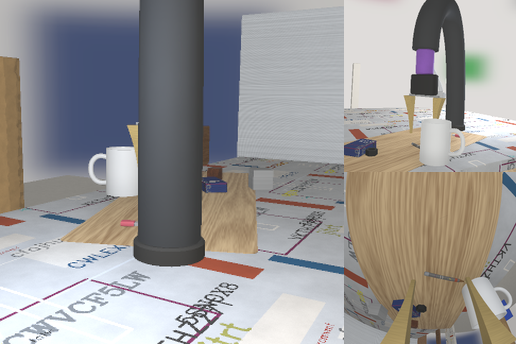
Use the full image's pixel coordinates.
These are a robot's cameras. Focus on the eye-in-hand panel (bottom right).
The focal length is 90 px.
Moving straight along its axis, the tool tip reaches the level of the box seen at (398, 305) after 10 mm.
The lateral and vertical move bringing the gripper in line with the box seen at (398, 305) is 102 mm to the left and 110 mm down.
The TCP must translate sideways to align with the pencil, by 6 mm to the right.
Projected onto the approach axis, the distance from the fingertips to the pencil comes to 25 mm.
